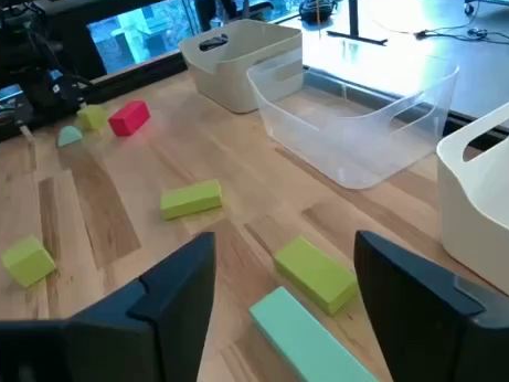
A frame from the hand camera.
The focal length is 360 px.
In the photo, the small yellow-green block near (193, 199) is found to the left of the gripper.
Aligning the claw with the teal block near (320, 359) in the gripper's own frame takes three centimetres right and eleven centimetres down.
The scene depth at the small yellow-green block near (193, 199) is thirty-six centimetres.
